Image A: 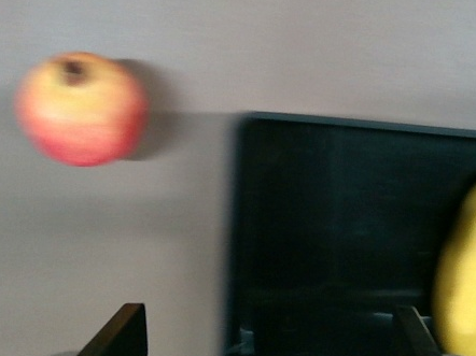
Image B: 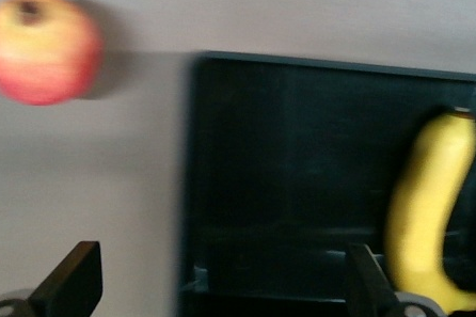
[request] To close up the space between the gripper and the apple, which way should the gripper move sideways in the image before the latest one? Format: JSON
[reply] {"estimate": "left"}
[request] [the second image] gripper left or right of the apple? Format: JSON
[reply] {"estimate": "right"}
